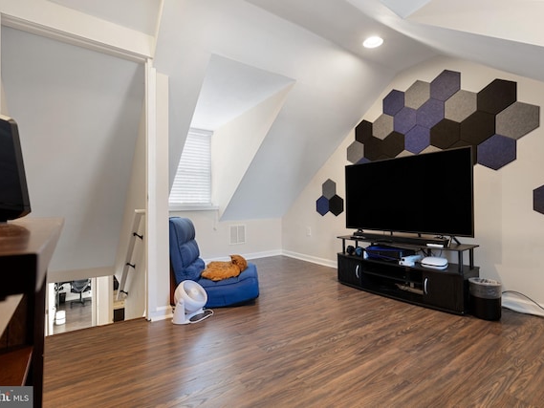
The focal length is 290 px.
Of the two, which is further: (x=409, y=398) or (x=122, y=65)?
(x=122, y=65)

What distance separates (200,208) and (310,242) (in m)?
1.91

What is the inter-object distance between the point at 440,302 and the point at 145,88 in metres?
3.31

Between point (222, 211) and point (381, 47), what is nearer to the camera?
point (381, 47)

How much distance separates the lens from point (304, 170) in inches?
186

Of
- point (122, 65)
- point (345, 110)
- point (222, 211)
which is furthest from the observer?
point (222, 211)

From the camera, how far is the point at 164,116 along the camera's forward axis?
2634 mm

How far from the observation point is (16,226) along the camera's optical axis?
662 mm

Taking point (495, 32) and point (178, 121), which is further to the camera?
point (178, 121)

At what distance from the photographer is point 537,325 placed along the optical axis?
2434mm

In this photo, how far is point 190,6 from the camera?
2.35 meters

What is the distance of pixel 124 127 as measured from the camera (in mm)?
2986

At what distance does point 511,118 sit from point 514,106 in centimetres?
12

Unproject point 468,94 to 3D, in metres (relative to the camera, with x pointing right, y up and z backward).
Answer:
(2.10, 1.17, -3.11)

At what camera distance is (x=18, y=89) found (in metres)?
2.41

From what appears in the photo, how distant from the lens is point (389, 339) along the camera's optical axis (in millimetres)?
2196

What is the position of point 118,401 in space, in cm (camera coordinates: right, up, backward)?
(-80, -102, -151)

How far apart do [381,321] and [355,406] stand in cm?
117

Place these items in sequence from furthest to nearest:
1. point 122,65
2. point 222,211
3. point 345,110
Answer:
point 222,211 → point 345,110 → point 122,65

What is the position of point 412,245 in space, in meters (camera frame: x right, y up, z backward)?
(1.47, -0.43, -3.05)

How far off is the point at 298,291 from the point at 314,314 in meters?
0.69

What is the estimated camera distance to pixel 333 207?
4.58 meters

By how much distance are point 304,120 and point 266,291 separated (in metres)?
2.28
